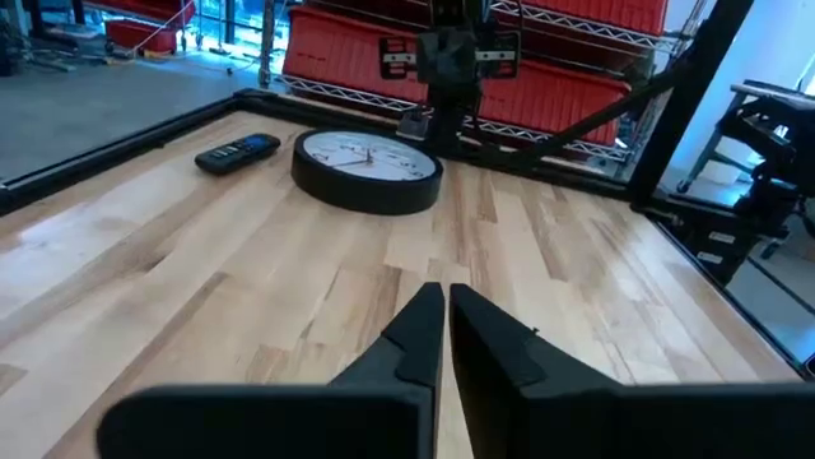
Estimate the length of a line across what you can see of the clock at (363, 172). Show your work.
True size ≈ 20.3 cm
Opposite edges: (293, 160), (439, 185)
Size in the image = √((439 − 293)² + (185 − 160)²) = 148 px
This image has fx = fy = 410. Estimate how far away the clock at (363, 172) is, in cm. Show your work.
Distance from the camera = focal length × true size ÷ size in the image = 410 × 20.3 ÷ 148 = 56.2 cm
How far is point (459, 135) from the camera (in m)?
0.76
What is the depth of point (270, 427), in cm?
3.6
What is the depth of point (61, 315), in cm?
28.7
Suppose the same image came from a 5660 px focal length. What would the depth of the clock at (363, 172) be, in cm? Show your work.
Distance from the camera = focal length × true size ÷ size in the image = 5660 × 20.3 ÷ 148 = 776.3 cm
